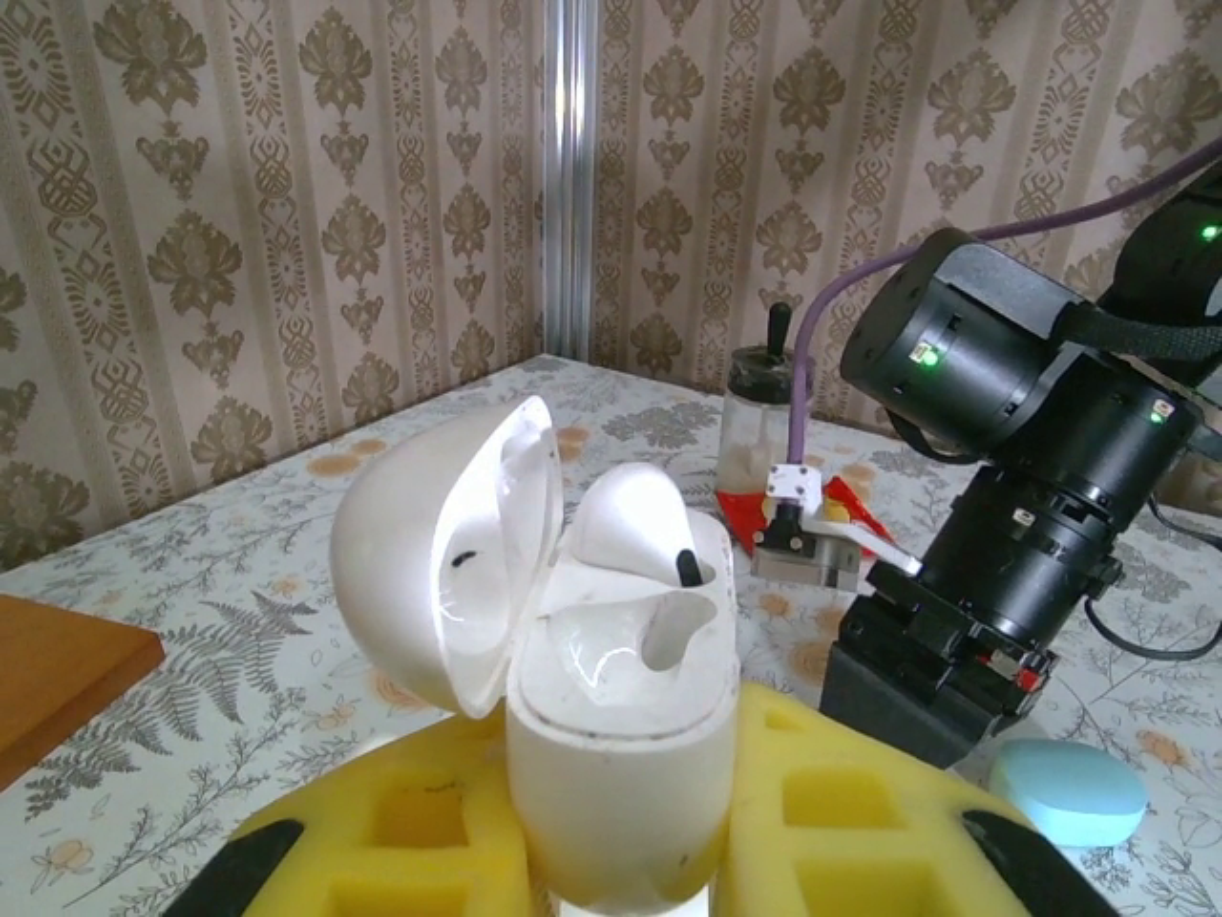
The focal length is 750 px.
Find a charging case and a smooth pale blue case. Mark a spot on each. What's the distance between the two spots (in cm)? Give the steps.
Charging case: pixel (468, 593), depth: about 6.6 cm
Smooth pale blue case: pixel (1083, 797), depth: about 30.4 cm
Difference in the image plane: about 24.2 cm
Depth difference = 30.4 - 6.6 = 23.8 cm
Straight-line distance = sqrt(difference in the image plane^2 + depth difference^2) = sqrt(24.2^2 + 23.8^2) = 33.9 cm
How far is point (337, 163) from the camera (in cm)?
59.9
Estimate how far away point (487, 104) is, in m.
0.725
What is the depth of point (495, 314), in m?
0.817
